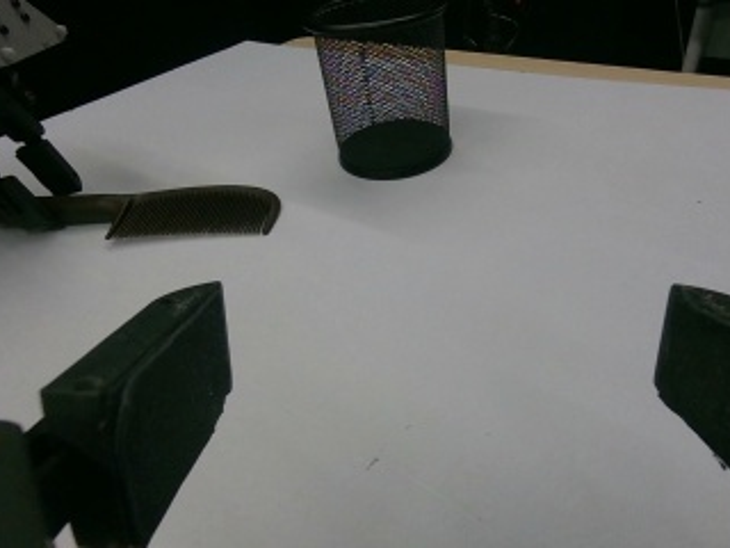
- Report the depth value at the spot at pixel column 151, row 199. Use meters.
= 0.348
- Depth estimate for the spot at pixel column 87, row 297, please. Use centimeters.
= 28.6
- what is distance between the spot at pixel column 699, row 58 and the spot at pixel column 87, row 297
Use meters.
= 1.684
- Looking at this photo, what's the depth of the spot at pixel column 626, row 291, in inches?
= 8.8
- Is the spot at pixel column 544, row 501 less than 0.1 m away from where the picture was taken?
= no
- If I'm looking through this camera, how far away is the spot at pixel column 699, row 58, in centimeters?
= 136.4
